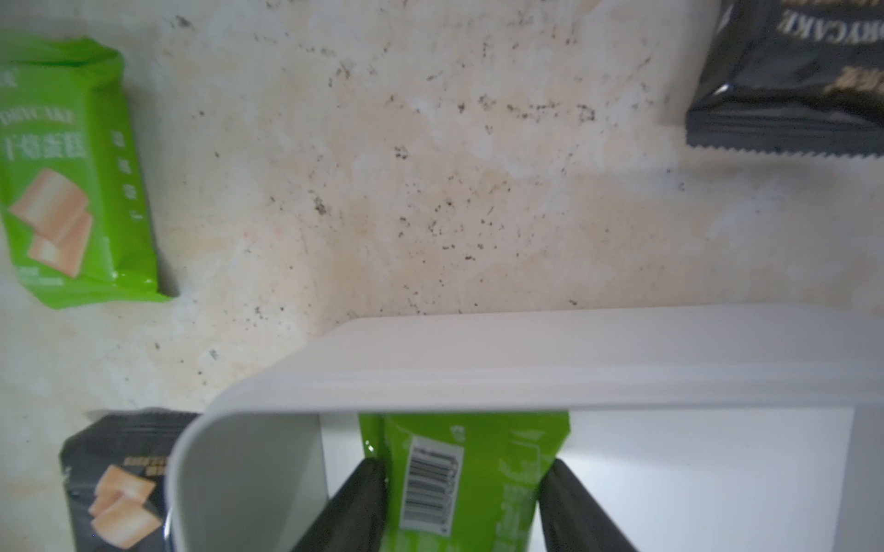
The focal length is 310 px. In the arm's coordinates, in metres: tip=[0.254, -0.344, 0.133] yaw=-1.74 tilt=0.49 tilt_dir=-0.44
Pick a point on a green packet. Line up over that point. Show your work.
Green packet: at (468, 464)
Where the gripper would land: (447, 458)
Offset right in the image ≈ 0.002 m
Offset up in the image ≈ 0.008 m
Image right, in the arm's axes = (cos(yaw), sin(yaw)) = (cos(-1.74), sin(-1.74)) = (-0.168, -0.986)
Image up, in the arm's axes = (-sin(yaw), cos(yaw)) = (0.986, -0.168)
Move = offset right × image right + offset up × image up = 0.002 × (-0.168, -0.986) + 0.008 × (0.986, -0.168) = (0.008, -0.003) m
Goal = tip + move = (0.254, -0.344) + (0.008, -0.003) = (0.262, -0.347) m
Length of the move = √(0.008² + (-0.003)²) = 0.009 m
Lined up before moving (within 0.02 m)? 0.009 < 0.02, so yes
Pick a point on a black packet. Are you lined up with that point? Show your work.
Black packet: at (790, 89)
Where the gripper would land: (447, 458)
Offset right in the image ≈ 0.094 m
Offset up in the image ≈ 0.102 m
Image right, in the arm's axes = (cos(yaw), sin(yaw)) = (cos(-1.74), sin(-1.74)) = (-0.168, -0.986)
Image up, in the arm's axes = (-sin(yaw), cos(yaw)) = (0.986, -0.168)
Move = offset right × image right + offset up × image up = 0.094 × (-0.168, -0.986) + 0.102 × (0.986, -0.168) = (0.085, -0.110) m
Goal = tip + move = (0.254, -0.344) + (0.085, -0.110) = (0.339, -0.454) m
Length of the move = √(0.085² + (-0.110)²) = 0.139 m
Lined up (within 0.02 m)? 0.139 ≥ 0.02, so no
